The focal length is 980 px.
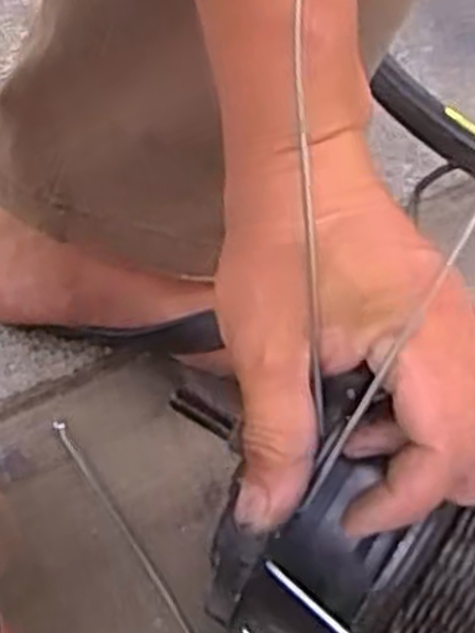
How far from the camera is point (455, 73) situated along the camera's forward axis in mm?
722

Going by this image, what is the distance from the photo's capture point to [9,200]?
0.486m

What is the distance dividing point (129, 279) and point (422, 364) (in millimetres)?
210

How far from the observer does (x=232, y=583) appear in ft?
1.258

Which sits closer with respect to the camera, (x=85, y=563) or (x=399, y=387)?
(x=399, y=387)

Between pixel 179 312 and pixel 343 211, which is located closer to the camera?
pixel 343 211

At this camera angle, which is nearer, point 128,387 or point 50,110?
point 50,110

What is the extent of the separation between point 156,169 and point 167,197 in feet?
0.047

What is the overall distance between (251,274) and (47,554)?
0.215 meters

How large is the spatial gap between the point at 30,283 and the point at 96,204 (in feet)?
0.217

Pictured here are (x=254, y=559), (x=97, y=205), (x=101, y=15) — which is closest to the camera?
(x=254, y=559)

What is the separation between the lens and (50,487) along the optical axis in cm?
50.4

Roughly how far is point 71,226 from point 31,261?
34mm

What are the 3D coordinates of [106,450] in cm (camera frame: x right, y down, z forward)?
(-7.1, 7.3, 52.3)

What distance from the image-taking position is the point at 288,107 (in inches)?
13.33

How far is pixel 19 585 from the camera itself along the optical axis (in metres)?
0.470

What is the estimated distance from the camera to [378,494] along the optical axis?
12.93 inches

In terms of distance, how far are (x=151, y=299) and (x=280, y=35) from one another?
193mm

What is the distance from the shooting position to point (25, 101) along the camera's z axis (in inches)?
18.42

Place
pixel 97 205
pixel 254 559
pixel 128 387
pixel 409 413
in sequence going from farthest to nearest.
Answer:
pixel 128 387 > pixel 97 205 > pixel 254 559 > pixel 409 413

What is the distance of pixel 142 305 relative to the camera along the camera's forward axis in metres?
0.501

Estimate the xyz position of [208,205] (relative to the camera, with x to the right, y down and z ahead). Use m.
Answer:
(-0.014, -0.052, 0.459)

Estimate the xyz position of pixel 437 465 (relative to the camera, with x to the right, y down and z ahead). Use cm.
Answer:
(6.4, 4.8, 32.0)
